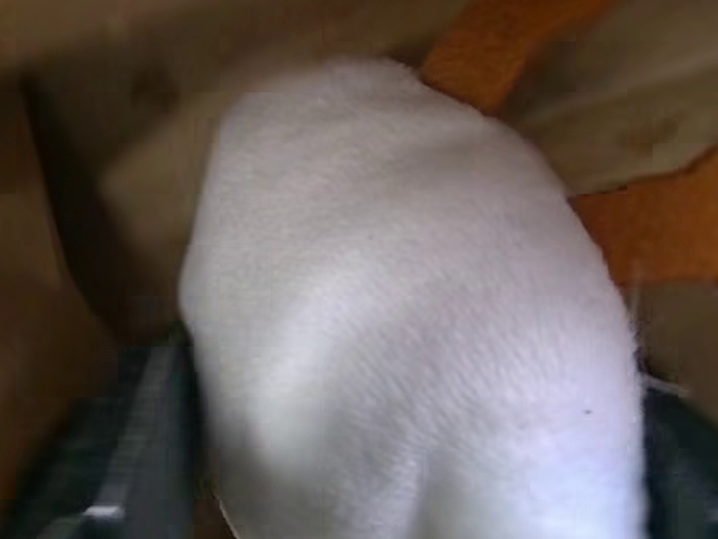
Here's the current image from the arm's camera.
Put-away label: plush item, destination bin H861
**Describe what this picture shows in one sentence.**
A close-up of a soft, white, fuzzy object with orange pieces beside it, in front of a blurry brownish background with dark shapes in the lower corners.

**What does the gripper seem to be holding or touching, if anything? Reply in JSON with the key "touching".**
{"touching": "a soft white fuzzy object"}

**What's the depth of the spot at pixel (432, 442) in this frame? Round it.**
Roughly 6 cm from the viewpoint.

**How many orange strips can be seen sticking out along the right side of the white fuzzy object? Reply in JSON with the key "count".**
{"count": 2}

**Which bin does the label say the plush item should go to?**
It should go to bin H861.

**In the actual world, the spot at pixel (191, 480) is how far from the fluffy white plush toy seen at (400, 334)? Round it.**
~4 cm

**I need to know which of the spot at pixel (653, 515) and the spot at pixel (516, 31) is farther from the camera.**
The spot at pixel (516, 31) is deeper.

**How far into the scene is the fluffy white plush toy seen at (400, 334), counting from the camera? Round it.**
7 cm, roughly.

